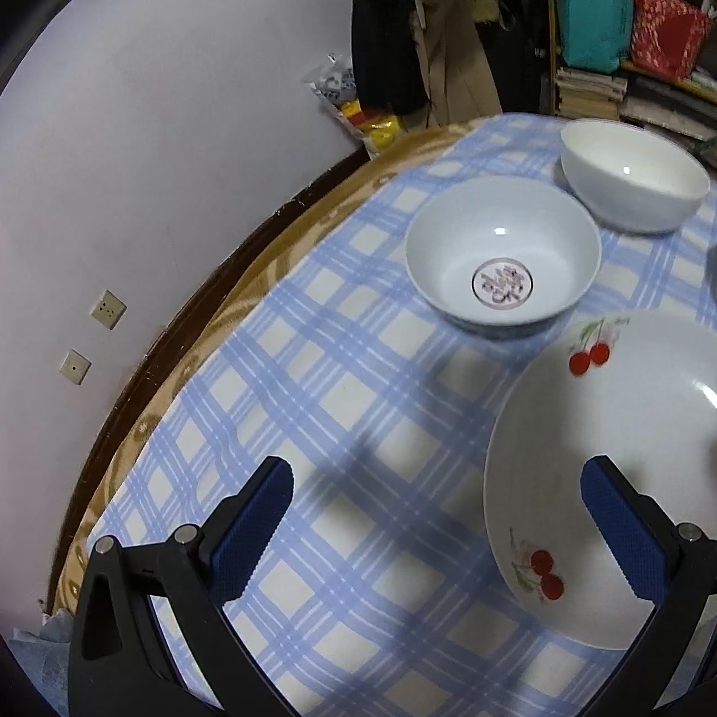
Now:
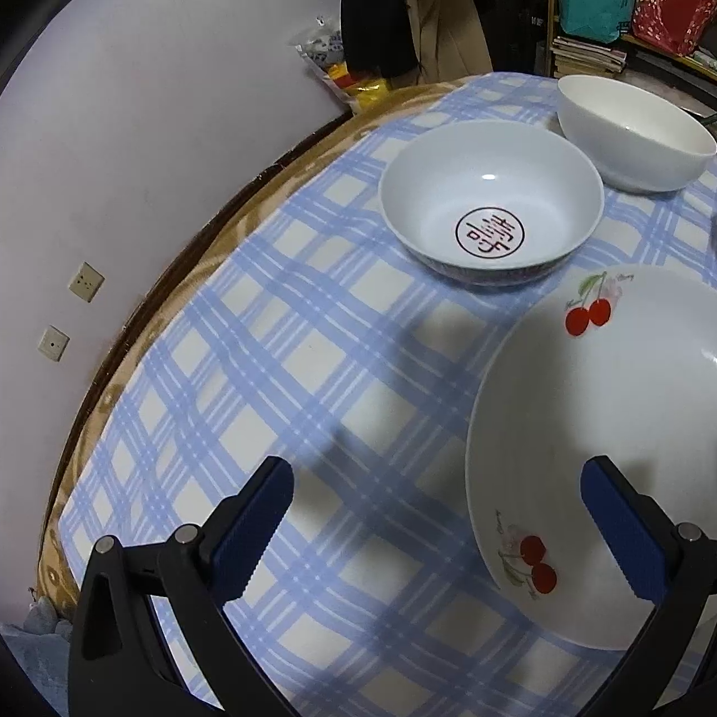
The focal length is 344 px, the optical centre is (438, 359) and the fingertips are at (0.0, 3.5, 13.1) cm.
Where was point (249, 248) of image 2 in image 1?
[280, 293]
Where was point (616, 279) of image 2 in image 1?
[614, 323]
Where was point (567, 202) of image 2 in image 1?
[571, 253]
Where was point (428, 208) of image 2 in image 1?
[447, 262]
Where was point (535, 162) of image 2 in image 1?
[541, 217]
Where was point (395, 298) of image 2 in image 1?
[420, 344]
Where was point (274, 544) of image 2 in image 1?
[310, 559]
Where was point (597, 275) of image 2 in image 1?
[597, 322]
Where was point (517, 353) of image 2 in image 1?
[527, 394]
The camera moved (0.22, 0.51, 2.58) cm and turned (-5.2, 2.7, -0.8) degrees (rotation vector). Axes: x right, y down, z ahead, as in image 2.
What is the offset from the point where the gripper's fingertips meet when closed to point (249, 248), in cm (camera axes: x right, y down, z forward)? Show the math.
In image 1: (280, 293)
Lens distortion: too large to triangulate
Depth ~ 23.2 cm
Right of the camera ~ -14.9 cm
Down from the camera ~ -8.7 cm
From the fingertips = (right, down, depth) - fingertips = (-14.9, -8.7, 23.2) - (0.0, 3.5, 13.1) = (-14.9, -12.2, 10.1) cm
Between the fingers? no
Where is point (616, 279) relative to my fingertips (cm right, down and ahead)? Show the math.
In image 1: (614, 323)
Lens distortion: too large to triangulate
Depth ~ 15.4 cm
Right of the camera ~ 9.0 cm
Down from the camera ~ -4.0 cm
From the fingertips = (right, down, depth) - fingertips = (9.0, -4.0, 15.4) - (0.0, 3.5, 13.1) = (9.0, -7.5, 2.3) cm
Between the fingers? no
